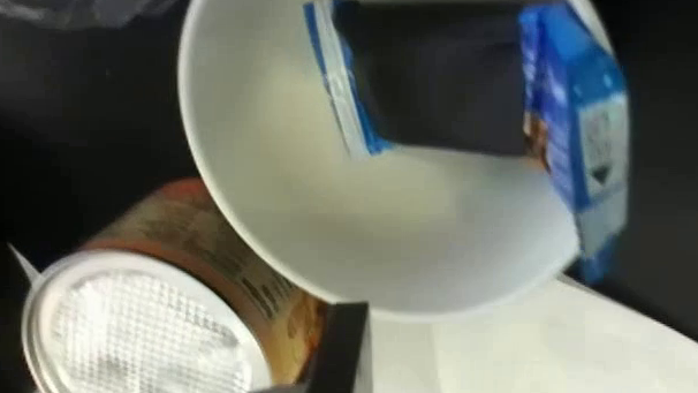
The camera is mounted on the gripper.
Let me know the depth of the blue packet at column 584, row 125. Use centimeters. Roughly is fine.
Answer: ~17 centimeters
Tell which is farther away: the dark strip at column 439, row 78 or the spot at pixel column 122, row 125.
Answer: the spot at pixel column 122, row 125
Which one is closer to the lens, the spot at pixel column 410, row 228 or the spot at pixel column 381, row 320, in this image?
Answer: the spot at pixel column 410, row 228
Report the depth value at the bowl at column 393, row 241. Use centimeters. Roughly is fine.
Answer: ~25 centimeters
